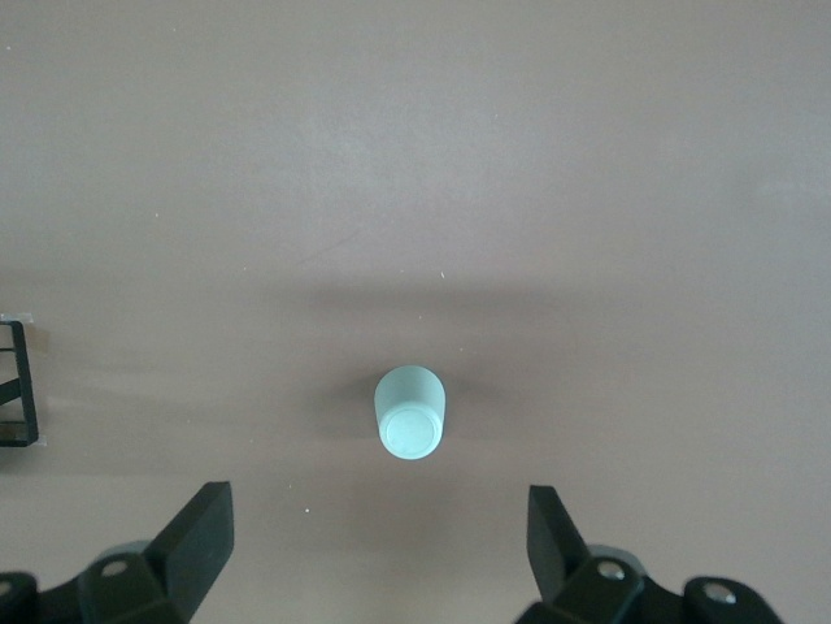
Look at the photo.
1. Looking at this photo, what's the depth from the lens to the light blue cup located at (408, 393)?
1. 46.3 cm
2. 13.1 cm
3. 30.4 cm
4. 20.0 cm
1.
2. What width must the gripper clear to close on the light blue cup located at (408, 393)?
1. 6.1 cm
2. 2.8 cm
1.
